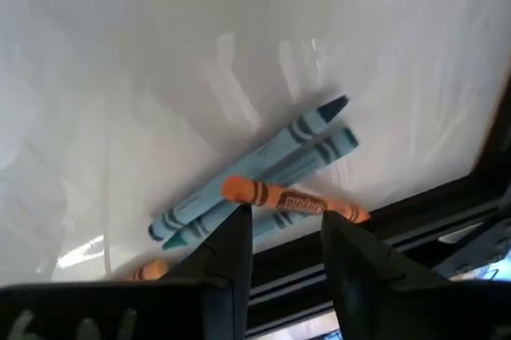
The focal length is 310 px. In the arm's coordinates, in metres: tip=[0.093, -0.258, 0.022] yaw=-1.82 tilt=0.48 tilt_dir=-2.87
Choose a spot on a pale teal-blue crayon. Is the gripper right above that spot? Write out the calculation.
Pale teal-blue crayon: at (256, 161)
Where the gripper would land: (275, 195)
Error right in the picture ≈ -0.005 m
Error up in the picture ≈ 0.013 m
Picture right, in the arm's axes = (cos(yaw), sin(yaw)) = (cos(-1.82), sin(-1.82)) = (-0.247, -0.969)
Picture up, in the arm's axes = (-sin(yaw), cos(yaw)) = (0.969, -0.247)
Move = error right * picture right + error up * picture up = -0.005 * (-0.247, -0.969) + 0.013 * (0.969, -0.247) = (0.014, 0.002) m
New position = tip + move = (0.093, -0.258) + (0.014, 0.002) = (0.107, -0.256) m
Distance to move = sqrt(0.014^2 + 0.002^2) = 0.014 m
Lined up (within 0.02 m)? 0.014 < 0.02, so yes
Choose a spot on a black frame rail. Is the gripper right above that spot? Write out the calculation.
Black frame rail: at (484, 201)
Where the gripper would land: (275, 195)
Error right in the picture ≈ 0.112 m
Error up in the picture ≈ -0.029 m
Picture right, in the arm's axes = (cos(yaw), sin(yaw)) = (cos(-1.82), sin(-1.82)) = (-0.247, -0.969)
Picture up, in the arm's axes = (-sin(yaw), cos(yaw)) = (0.969, -0.247)
Move = error right * picture right + error up * picture up = 0.112 * (-0.247, -0.969) + (-0.029) * (0.969, -0.247) = (-0.056, -0.101) m
New position = tip + move = (0.093, -0.258) + (-0.056, -0.101) = (0.037, -0.359) m
Distance to move = sqrt((-0.056)^2 + (-0.101)^2) = 0.115 m
Lined up (within 0.02 m)? 0.115 >= 0.02, so no
